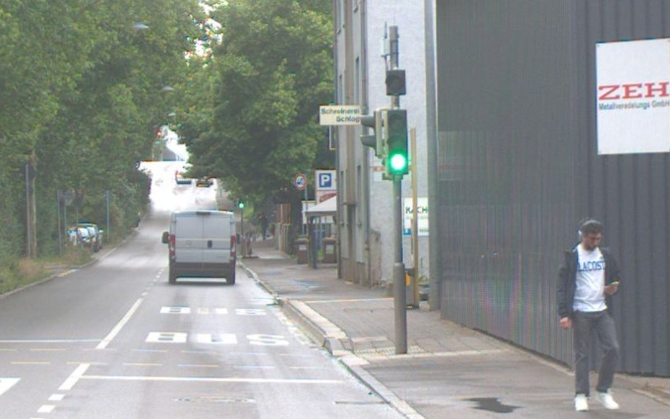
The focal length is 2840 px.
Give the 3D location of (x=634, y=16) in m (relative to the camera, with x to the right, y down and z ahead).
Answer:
(3.25, -2.08, 31.13)

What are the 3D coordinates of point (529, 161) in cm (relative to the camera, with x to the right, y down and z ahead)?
(261, -65, 3822)

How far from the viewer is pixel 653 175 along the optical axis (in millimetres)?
30904

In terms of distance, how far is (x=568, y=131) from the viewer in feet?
112

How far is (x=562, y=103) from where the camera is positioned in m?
34.7

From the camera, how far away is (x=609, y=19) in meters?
31.4

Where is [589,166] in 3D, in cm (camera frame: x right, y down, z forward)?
(289, -48, 3243)

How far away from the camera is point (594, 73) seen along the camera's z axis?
31520 mm

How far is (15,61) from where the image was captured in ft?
225

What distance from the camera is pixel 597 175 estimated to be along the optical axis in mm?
31620

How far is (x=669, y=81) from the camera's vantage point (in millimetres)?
30768

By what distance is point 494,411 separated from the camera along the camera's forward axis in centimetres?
2574
